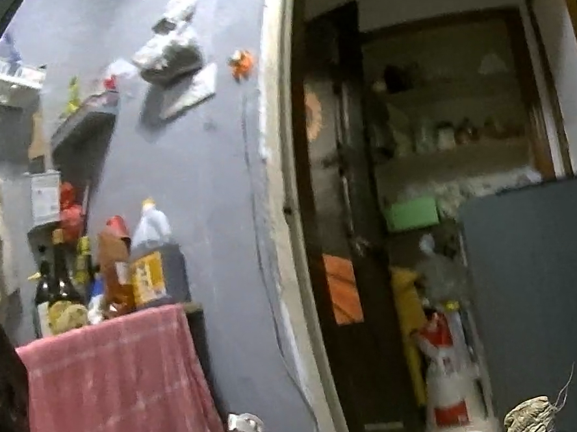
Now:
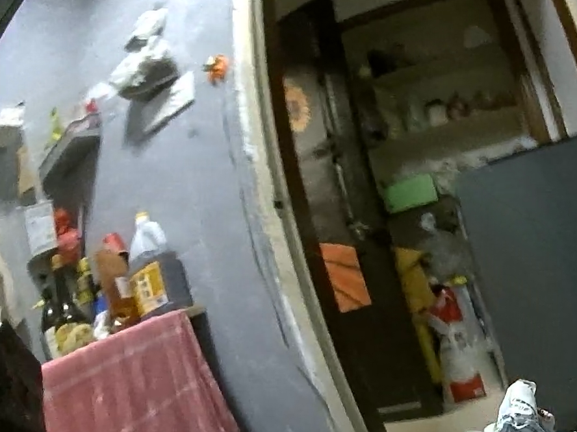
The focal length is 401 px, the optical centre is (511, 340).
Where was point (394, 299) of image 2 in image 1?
[386, 318]
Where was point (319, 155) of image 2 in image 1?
[327, 165]
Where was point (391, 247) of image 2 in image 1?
[388, 266]
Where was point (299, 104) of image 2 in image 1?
[313, 111]
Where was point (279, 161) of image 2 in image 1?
[292, 166]
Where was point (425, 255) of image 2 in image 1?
[420, 277]
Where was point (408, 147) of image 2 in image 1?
[414, 168]
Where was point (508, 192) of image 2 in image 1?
[512, 223]
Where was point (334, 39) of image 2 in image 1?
[354, 50]
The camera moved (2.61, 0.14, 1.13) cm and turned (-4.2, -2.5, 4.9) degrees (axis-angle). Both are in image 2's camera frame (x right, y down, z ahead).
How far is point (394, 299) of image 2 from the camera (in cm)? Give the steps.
In image 1: (386, 318)
Lens distortion: small
Corrected for the turn = (386, 318) rotated by (4.2, 2.5, -4.9) degrees = (402, 299)
Parallax in x = 402 - 394 = 8 px, too small to triangulate
Depth by eye ≈ 152.9 cm
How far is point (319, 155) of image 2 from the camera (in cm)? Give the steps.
In image 1: (327, 165)
Lens distortion: too large to triangulate
Depth by eye ≈ 135.1 cm
